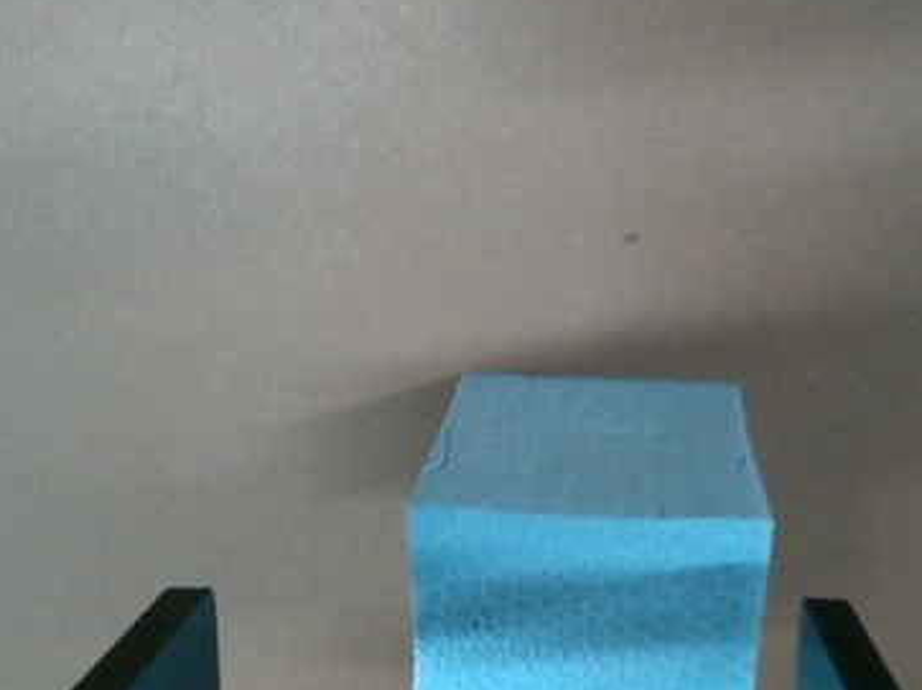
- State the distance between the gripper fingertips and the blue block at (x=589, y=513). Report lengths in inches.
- 1.3 in
